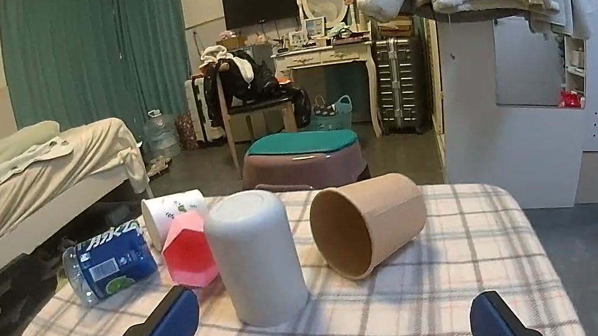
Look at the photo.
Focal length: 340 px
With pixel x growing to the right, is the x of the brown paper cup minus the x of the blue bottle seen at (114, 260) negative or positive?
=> Positive
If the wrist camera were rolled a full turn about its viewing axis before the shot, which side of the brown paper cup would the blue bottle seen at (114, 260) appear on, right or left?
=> Left
